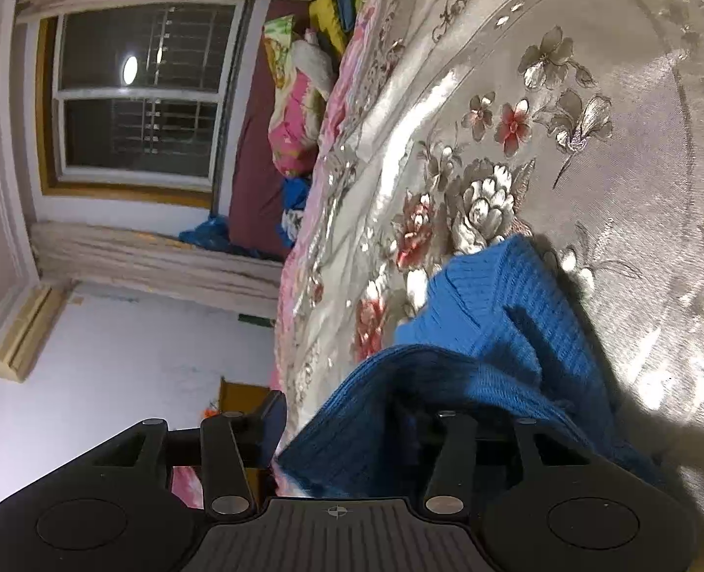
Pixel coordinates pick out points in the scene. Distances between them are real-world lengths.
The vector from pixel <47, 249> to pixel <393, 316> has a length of 291 centimeters.
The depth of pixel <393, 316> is 35 centimeters.
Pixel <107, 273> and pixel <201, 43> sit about 170 centimeters from each other.
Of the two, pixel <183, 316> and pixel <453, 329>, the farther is pixel <183, 316>.
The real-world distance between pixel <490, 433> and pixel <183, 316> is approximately 266 centimeters.
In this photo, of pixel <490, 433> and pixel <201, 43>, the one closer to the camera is pixel <490, 433>.
